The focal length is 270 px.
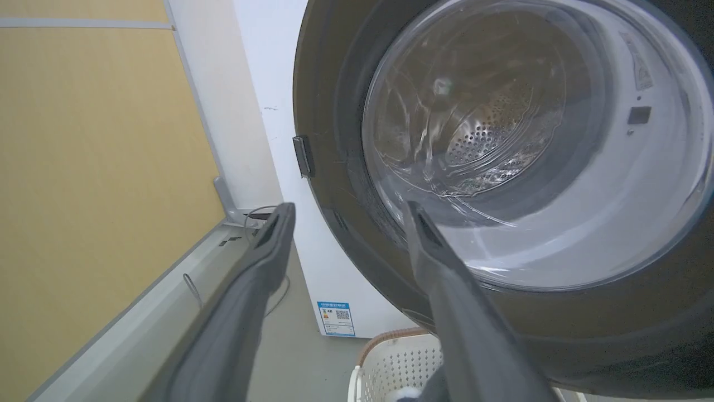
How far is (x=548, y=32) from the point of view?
1.024 ft

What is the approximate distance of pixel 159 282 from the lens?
2.751 feet

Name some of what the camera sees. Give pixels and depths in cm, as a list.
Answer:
- yellow wall panel (84, 167): 63.0 cm
- door (329, 111): 35.9 cm

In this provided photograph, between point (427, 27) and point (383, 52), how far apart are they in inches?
2.30

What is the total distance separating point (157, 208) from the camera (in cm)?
82.8

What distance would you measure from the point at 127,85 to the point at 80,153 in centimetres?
22.8

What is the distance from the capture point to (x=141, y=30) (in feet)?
2.451

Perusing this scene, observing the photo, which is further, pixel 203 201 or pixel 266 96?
pixel 203 201

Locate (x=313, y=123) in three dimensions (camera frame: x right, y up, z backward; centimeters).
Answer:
(-5.5, 9.6, -36.6)

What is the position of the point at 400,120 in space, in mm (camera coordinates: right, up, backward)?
(67, 108, -398)

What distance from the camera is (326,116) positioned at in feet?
1.185

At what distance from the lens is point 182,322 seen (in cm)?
76.8

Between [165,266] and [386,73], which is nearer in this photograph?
[386,73]

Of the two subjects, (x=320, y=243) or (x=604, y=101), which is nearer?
(x=604, y=101)

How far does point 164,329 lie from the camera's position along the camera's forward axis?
75.3 cm

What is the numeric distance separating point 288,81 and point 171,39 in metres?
0.772

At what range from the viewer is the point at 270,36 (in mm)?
348

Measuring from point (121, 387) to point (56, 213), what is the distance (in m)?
0.432
